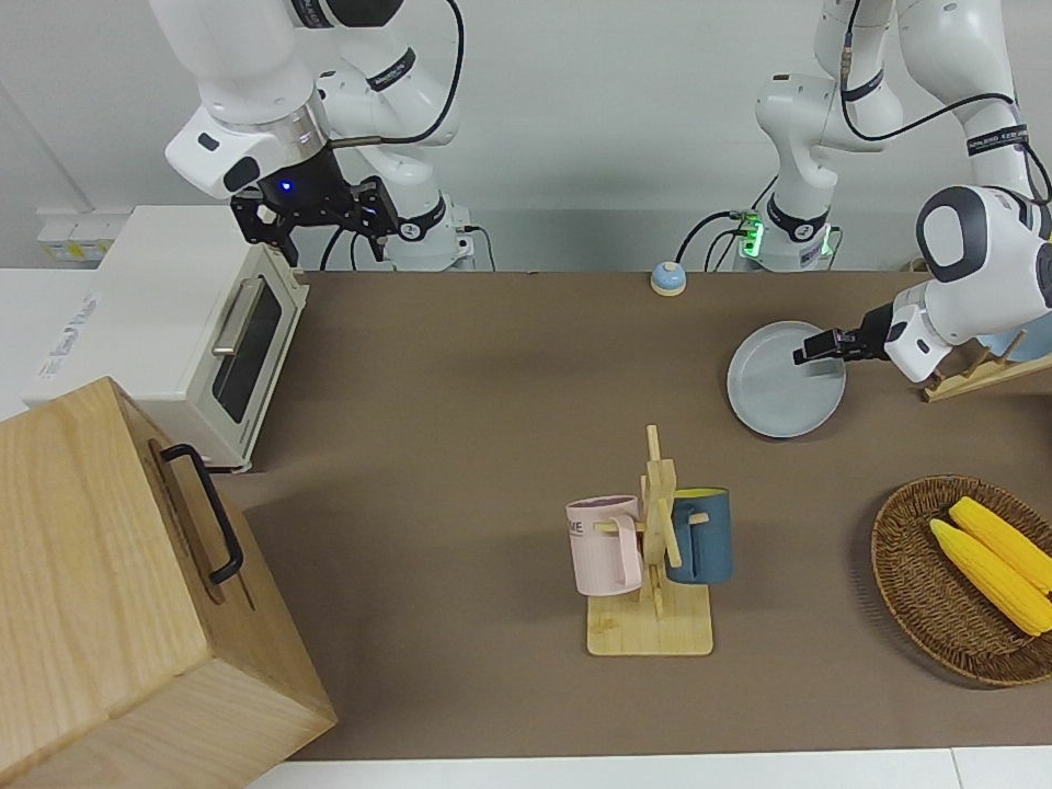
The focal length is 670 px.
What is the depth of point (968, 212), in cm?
76.0
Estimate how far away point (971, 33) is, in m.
0.755
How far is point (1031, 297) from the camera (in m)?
0.733
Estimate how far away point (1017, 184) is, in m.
0.833
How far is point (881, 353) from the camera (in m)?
0.900
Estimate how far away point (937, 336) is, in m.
0.826
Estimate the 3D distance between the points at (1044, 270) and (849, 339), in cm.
24.9
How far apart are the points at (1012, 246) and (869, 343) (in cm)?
21.0
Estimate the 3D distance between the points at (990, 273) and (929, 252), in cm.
7.1
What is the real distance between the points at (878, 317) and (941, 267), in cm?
11.8
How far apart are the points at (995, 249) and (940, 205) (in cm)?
8.2
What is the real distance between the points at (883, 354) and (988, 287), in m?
0.169
